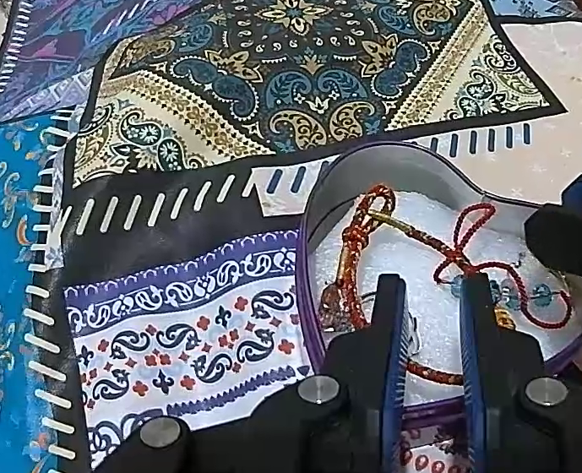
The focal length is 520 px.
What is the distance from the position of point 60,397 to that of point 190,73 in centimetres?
14.7

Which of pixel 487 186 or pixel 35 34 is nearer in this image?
pixel 487 186

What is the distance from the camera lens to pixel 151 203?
0.204 meters

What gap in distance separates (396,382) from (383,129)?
0.158 metres

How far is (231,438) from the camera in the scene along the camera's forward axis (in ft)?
0.262

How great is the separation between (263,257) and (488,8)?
21.1 cm

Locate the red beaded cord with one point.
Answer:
[454,253]

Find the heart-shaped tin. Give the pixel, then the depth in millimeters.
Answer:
(352, 172), 173 millimeters

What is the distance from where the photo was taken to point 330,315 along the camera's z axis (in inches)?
5.56

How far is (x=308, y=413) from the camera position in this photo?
0.081m

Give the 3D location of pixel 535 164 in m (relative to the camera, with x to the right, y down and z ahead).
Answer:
(0.109, -0.031, 0.213)

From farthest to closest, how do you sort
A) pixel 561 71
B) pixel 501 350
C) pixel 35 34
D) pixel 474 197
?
pixel 35 34
pixel 561 71
pixel 474 197
pixel 501 350

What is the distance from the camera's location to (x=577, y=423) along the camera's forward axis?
2.63 inches

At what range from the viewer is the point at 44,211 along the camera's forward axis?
0.205 m

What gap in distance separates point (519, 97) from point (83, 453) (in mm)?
251

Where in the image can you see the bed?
(286, 56)

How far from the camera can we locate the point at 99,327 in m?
0.179

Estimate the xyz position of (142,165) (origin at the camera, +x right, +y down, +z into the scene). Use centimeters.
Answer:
(-6.2, -2.6, 20.6)

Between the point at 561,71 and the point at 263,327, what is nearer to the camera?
the point at 263,327

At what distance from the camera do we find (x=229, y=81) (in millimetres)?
226
